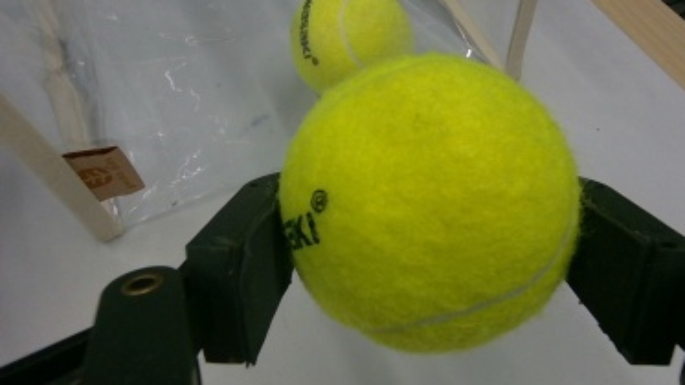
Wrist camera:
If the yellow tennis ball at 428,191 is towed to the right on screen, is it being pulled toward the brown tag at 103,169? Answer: No
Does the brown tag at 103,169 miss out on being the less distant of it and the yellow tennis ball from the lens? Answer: Yes
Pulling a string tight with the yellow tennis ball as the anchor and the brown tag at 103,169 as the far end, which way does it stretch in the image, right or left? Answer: Left
